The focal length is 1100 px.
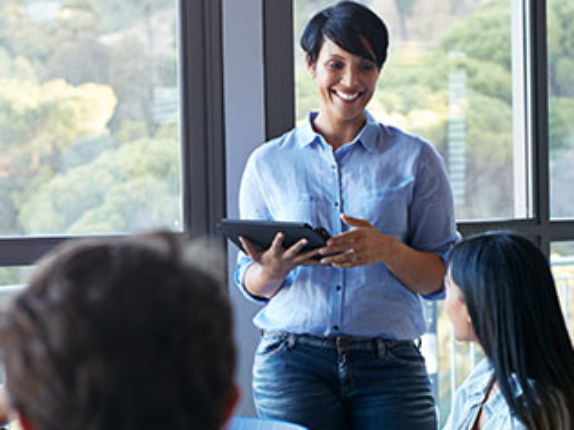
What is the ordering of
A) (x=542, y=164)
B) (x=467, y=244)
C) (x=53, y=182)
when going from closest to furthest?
(x=467, y=244) → (x=53, y=182) → (x=542, y=164)

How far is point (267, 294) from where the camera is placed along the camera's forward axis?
2652mm

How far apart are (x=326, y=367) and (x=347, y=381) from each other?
0.20 feet

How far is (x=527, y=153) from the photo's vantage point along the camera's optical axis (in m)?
3.94

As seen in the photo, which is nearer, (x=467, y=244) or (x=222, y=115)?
(x=467, y=244)

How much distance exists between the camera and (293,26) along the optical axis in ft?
11.3

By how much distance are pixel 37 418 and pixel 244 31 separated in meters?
2.53

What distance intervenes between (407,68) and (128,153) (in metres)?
1.02

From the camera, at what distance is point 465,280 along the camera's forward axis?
213cm

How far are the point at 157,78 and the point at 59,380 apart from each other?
2.52 m

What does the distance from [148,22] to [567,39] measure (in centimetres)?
158

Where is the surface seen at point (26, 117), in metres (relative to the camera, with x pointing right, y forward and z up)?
(-0.76, 3.21, 0.29)

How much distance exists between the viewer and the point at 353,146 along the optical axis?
2.69m

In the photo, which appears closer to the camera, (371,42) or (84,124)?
(371,42)

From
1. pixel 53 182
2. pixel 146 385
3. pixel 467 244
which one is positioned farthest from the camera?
pixel 53 182

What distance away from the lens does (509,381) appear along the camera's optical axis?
201cm

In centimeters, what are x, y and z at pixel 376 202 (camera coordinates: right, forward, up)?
(22, 265, 3)

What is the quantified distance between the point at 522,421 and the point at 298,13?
1847 millimetres

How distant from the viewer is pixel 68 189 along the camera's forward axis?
10.8 feet

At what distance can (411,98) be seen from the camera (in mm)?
3747

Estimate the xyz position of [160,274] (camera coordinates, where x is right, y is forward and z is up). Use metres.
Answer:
(-0.11, 0.96, -0.05)

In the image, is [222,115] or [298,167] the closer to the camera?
[298,167]

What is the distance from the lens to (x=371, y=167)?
2672mm
